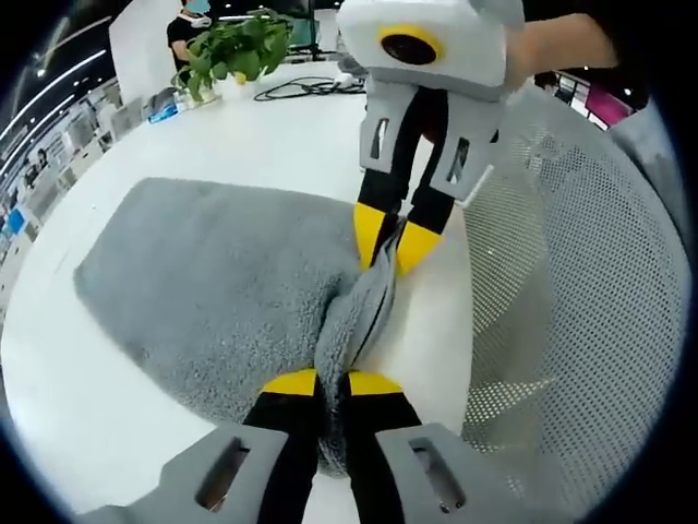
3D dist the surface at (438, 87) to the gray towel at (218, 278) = 18.3 centimetres
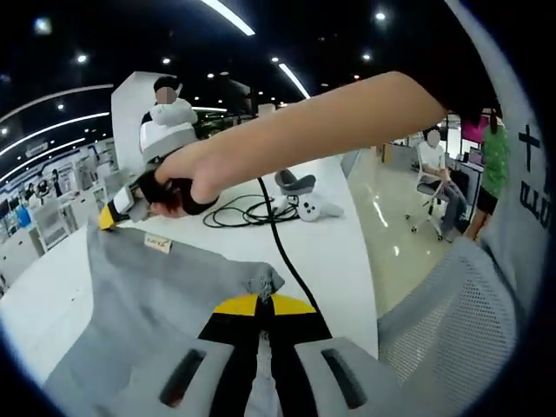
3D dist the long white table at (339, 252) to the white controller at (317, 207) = 16.6 centimetres
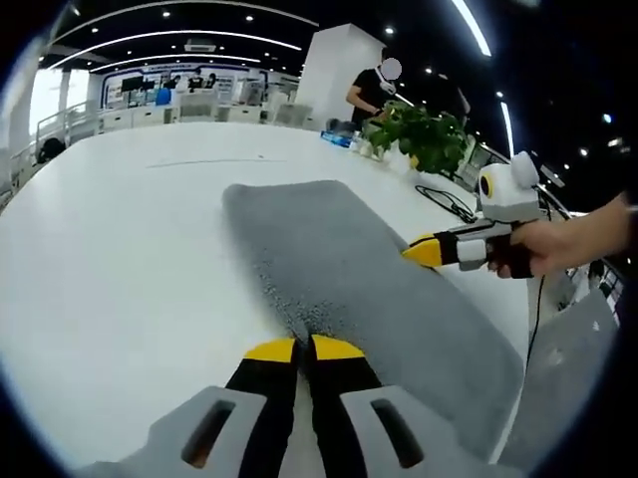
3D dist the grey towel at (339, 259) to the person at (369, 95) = 169.3 centimetres
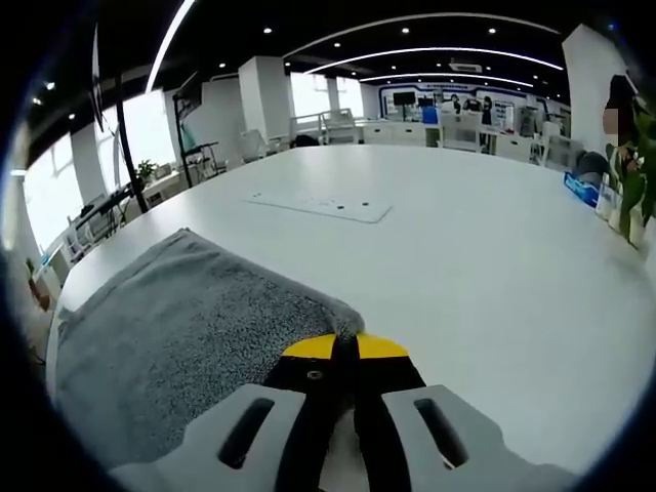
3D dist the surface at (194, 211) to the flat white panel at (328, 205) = 31.1 centimetres
